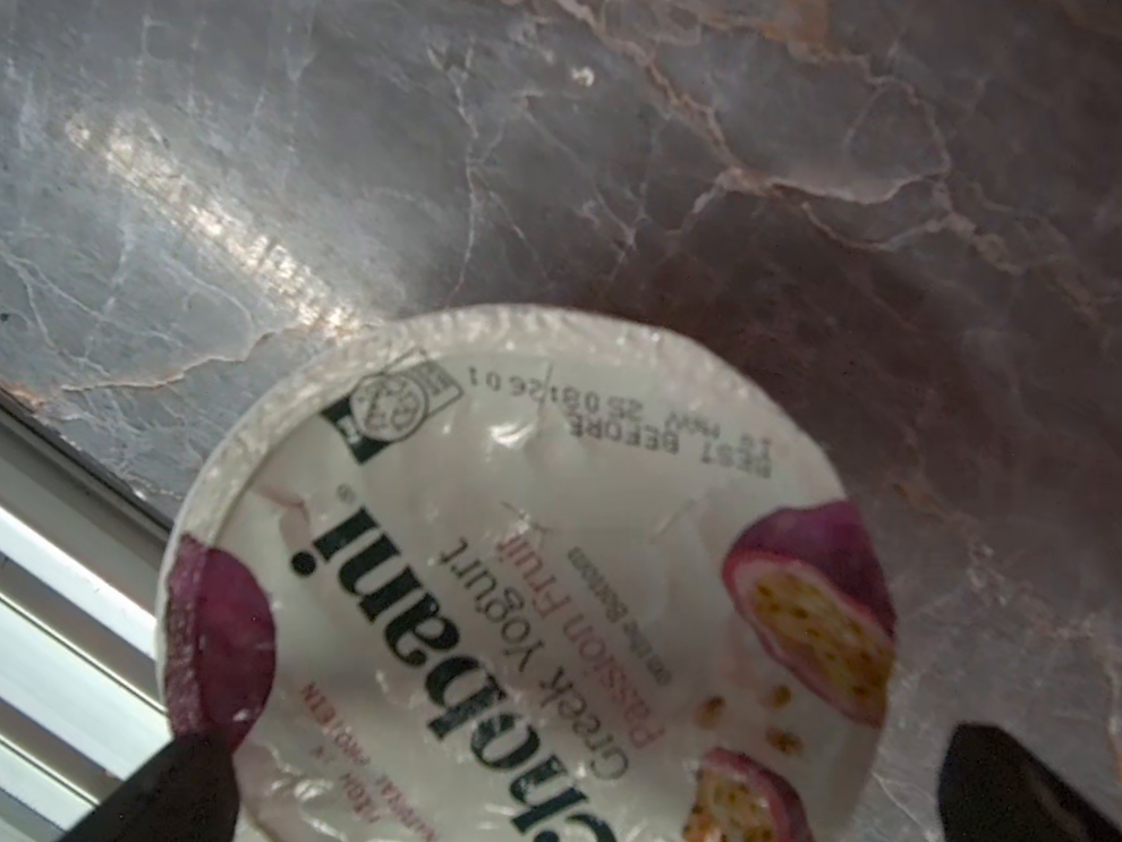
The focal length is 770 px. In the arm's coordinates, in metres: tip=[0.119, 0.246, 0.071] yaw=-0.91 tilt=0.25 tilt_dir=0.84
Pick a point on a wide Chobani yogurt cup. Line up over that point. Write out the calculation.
Wide Chobani yogurt cup: at (525, 604)
Where the gripper would land: (583, 728)
Offset right in the picture ~ -0.008 m
Offset up in the picture ~ 0.018 m
Picture right, in the arm's axes = (cos(yaw), sin(yaw)) = (cos(-0.91), sin(-0.91)) = (0.614, -0.790)
Picture up, in the arm's axes = (-sin(yaw), cos(yaw)) = (0.790, 0.614)
Move = offset right * picture right + offset up * picture up = -0.008 * (0.614, -0.790) + 0.018 * (0.790, 0.614) = (0.009, 0.017) m
Target = tip + move = (0.119, 0.246) + (0.009, 0.017) = (0.128, 0.263) m
Distance to move = sqrt(0.009**2 + 0.017**2) = 0.019 m
Already lined up (within 0.02 m)? 0.019 < 0.02, so yes
